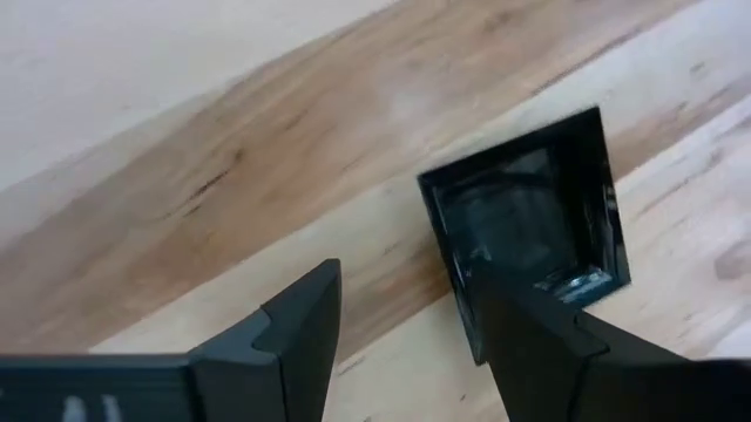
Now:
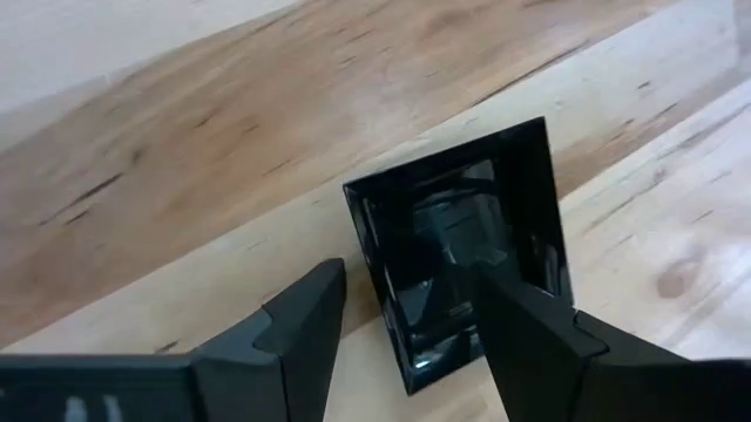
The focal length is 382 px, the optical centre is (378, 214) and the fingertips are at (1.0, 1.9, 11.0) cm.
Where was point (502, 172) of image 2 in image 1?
[558, 159]
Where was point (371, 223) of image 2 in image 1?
[439, 210]
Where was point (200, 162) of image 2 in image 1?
[289, 159]
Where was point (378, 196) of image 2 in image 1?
[448, 184]
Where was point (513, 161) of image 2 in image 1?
[568, 148]
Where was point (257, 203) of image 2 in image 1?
[339, 194]
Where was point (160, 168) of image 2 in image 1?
[257, 166]
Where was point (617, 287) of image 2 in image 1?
[673, 269]
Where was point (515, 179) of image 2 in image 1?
[571, 166]
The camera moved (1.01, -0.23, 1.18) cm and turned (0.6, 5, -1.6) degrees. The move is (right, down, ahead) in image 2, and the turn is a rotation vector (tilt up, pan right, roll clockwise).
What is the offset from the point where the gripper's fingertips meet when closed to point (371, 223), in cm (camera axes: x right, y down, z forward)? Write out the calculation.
Same point in image 1: (439, 210)
Lens distortion: small
With the camera's turn undone = (439, 210) rotated by (-0.6, -5, 1.6) degrees = (405, 215)
Parallax in x = 405 - 371 = 34 px
Pixels from centre = 405 - 378 = 27 px
Depth = (focal length × move right - pixels from centre × move ahead) / parallax = (382 × 1.01 - 27 × 1.18) / 34 = (385.82 - 31.86) / 34 = 353.96 / 34 = 10.4 cm
Right of the camera = (x - centre x) × depth / focal length = (371 - 378) × 10.4 / 382 = -0.2 cm
Down from the camera = (y - centre y) × depth / focal length = (223 - 214) × 10.4 / 382 = 0.2 cm
From the fingertips = (right, down, depth) - fingertips = (-0.2, 0.2, 10.4) - (1.0, 1.9, 11.0) = (-1.2, -1.7, -0.6) cm
Between the fingers? maybe
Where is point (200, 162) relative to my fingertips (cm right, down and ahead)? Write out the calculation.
Same point in image 1: (289, 159)
Lens distortion: small
With the camera's turn undone = (289, 159) rotated by (-0.6, -5, 1.6) degrees = (255, 159)
Parallax in x = 255 - 200 = 55 px
Pixels from centre = 255 - 378 = -123 px
Depth = (focal length × move right - pixels from centre × move ahead) / parallax = (382 × 1.01 - (-123) × 1.18) / 55 = (385.82 - (-145.14)) / 55 = 530.96 / 55 = 9.7 cm
Right of the camera = (x - centre x) × depth / focal length = (200 - 378) × 9.7 / 382 = -4.5 cm
Down from the camera = (y - centre y) × depth / focal length = (162 - 214) × 9.7 / 382 = -1.3 cm
From the fingertips = (right, down, depth) - fingertips = (-4.5, -1.3, 9.7) - (1.0, 1.9, 11.0) = (-5.5, -3.2, -1.3) cm
Between the fingers? no
